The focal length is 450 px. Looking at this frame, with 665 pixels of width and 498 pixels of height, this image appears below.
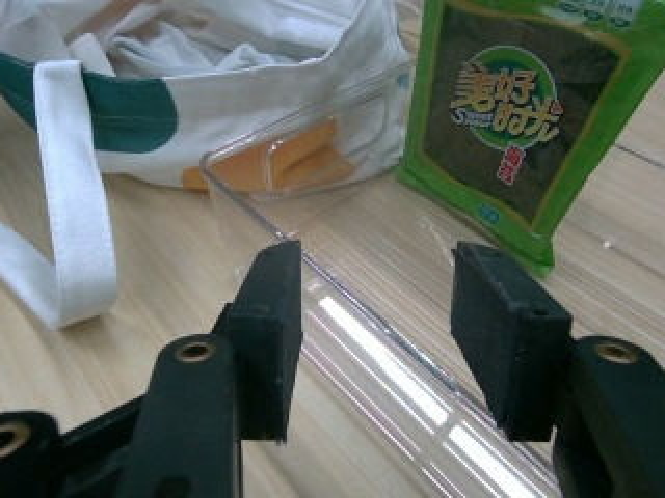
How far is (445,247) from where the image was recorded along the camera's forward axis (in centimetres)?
26.3

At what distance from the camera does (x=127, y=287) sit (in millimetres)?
242

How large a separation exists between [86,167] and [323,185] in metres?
0.134

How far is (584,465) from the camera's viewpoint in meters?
0.067

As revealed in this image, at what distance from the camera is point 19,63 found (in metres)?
0.229

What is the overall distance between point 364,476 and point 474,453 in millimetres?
47

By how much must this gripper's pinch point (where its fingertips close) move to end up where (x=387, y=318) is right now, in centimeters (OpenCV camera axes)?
(1.7, 2.9, 11.8)

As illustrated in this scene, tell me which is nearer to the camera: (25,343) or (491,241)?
(25,343)

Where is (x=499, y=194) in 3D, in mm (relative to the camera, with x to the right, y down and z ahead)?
(90, -30, 241)

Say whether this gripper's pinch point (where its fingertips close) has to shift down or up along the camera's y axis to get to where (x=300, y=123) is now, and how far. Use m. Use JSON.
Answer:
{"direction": "up", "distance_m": 0.070}

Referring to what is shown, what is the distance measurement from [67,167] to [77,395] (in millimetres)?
103

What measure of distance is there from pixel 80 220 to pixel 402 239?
0.545 ft

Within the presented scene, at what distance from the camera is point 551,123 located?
0.666ft

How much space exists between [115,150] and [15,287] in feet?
0.287

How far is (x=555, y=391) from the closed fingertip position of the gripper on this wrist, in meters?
0.049

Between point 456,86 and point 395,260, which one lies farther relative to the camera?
point 395,260

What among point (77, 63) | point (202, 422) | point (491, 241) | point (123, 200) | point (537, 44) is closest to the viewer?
point (202, 422)

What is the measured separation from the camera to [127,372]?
0.687ft

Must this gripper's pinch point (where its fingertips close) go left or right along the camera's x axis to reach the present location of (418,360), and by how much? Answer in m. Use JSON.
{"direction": "right", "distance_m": 0.029}

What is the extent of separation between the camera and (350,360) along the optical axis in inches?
8.42

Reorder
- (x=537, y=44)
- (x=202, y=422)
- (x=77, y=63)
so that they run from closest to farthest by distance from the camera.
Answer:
(x=202, y=422)
(x=537, y=44)
(x=77, y=63)

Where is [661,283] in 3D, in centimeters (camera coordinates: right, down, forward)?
(18.3, 1.9, 24.6)

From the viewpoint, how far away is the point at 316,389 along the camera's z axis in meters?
0.204

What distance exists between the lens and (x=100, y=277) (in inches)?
7.86

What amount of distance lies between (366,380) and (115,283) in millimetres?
122

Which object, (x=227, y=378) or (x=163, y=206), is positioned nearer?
(x=227, y=378)

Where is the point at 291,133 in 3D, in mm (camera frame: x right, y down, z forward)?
(-21, -60, 236)
